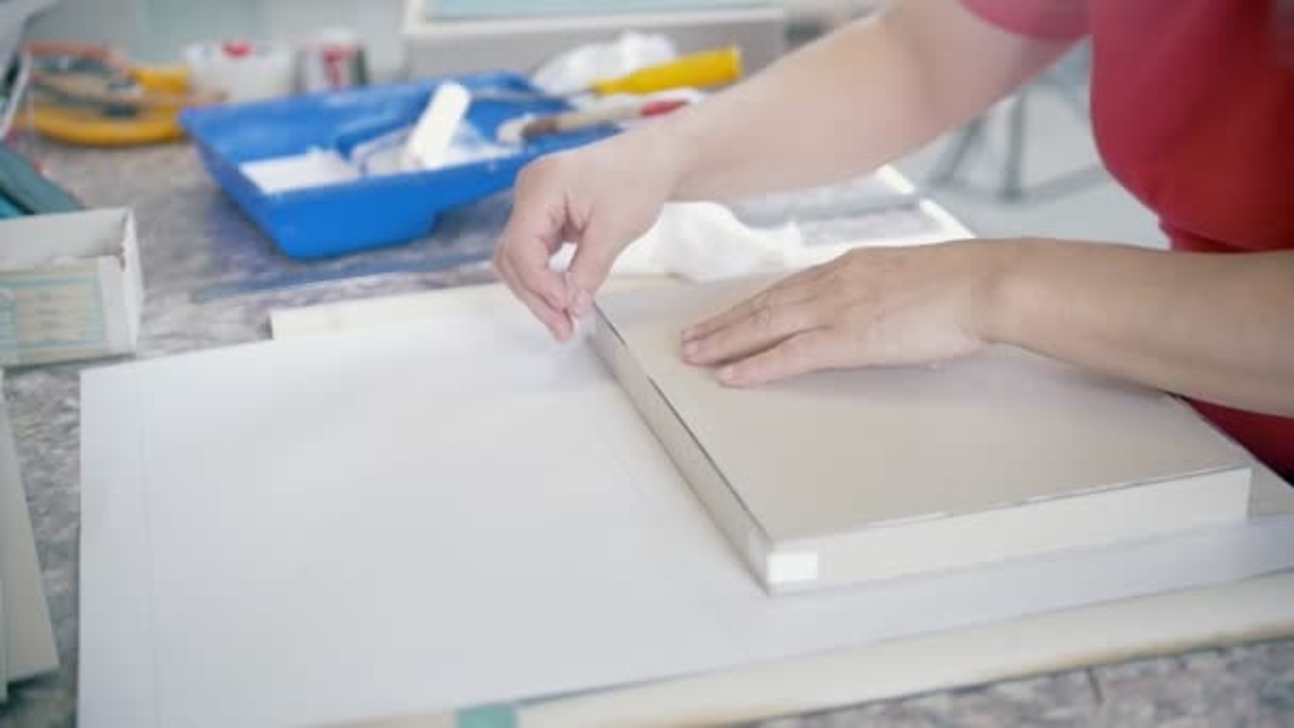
The 3D distance between the yellow handled tool at (677, 73) and the blue plastic paint tray at (347, 128) comes to 1.0 ft.
In terms of distance to the camera, between the paintbrush at (582, 120) and the surface at (626, 405) the larger belongs to the paintbrush at (582, 120).
Going straight from the paintbrush at (582, 120) to the surface at (626, 405) covers 1.5 ft.
From where the picture was taken, the yellow handled tool is about 6.3 ft away.
The real-world distance between the surface at (531, 586) and the surface at (935, 282) is approximately 1.0 ft.
Of the surface at (531, 586) and the blue plastic paint tray, the more distant from the viewpoint is the blue plastic paint tray.
Seen from the camera, the surface at (935, 282) lies at a depth of 4.2 ft.
From the lens, the surface at (1201, 188) is about 4.5 ft away.
